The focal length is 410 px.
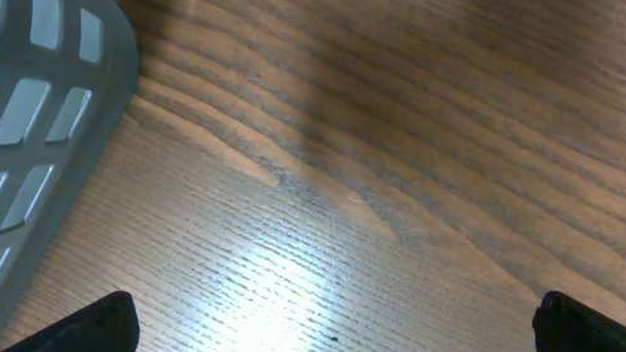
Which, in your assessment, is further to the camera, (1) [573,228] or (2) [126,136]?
(2) [126,136]

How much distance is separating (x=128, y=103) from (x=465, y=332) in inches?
7.66

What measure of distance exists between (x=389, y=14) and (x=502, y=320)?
5.90 inches

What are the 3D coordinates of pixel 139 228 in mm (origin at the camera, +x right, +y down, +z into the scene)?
(-86, 26, 209)

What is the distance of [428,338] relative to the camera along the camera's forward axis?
19.2 centimetres

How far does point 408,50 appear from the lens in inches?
7.26

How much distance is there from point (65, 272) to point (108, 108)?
9.2cm

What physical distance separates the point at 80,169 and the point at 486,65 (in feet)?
0.630

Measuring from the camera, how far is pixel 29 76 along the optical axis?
12.6cm

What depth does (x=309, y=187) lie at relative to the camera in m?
0.195

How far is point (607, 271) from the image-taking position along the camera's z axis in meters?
0.178

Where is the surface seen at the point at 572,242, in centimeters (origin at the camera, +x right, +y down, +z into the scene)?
(11.7, 3.0, 18.0)

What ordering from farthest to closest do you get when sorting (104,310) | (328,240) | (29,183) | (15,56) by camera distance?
(328,240), (29,183), (15,56), (104,310)

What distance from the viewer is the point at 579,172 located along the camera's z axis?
0.177 meters

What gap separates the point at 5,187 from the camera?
14.8 centimetres

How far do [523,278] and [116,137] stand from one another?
20.6 centimetres

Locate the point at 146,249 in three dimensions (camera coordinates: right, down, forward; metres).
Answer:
(-0.082, 0.037, 0.209)

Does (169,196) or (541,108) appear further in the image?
(169,196)

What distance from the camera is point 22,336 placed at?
0.730 ft

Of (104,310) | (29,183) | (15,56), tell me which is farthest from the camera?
(29,183)

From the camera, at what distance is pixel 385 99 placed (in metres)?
0.187

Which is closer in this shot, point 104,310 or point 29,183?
point 104,310

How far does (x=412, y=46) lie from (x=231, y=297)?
147 mm
